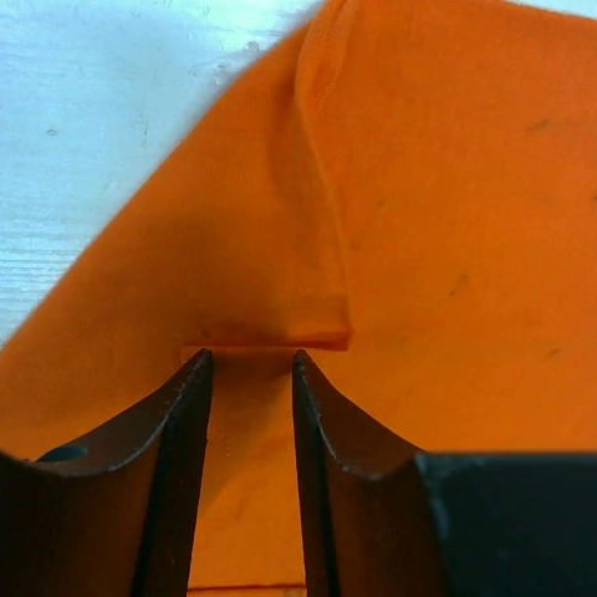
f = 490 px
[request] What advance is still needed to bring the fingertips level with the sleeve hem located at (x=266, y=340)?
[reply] Roughly 0.6 in.
